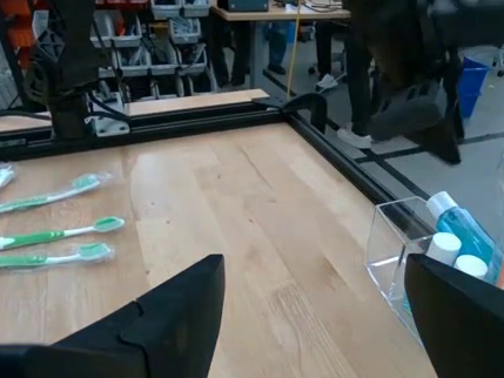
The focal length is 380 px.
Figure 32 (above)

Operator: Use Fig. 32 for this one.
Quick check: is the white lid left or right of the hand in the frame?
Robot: right
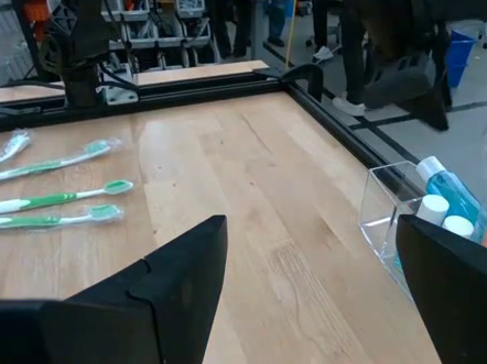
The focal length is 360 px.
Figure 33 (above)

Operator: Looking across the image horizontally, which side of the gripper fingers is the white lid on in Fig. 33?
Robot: right
